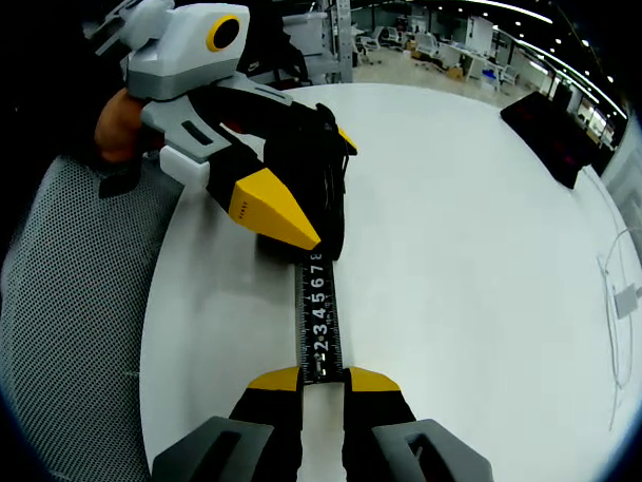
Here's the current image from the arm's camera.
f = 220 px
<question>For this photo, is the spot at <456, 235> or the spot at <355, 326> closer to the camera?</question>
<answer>the spot at <355, 326></answer>
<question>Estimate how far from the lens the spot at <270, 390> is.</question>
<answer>0.073 metres</answer>
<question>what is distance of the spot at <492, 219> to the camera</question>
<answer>0.171 metres</answer>
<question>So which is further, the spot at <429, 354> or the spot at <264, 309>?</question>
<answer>the spot at <264, 309></answer>
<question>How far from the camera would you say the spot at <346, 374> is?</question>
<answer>0.095 metres</answer>
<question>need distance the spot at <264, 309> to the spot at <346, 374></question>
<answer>0.075 metres</answer>
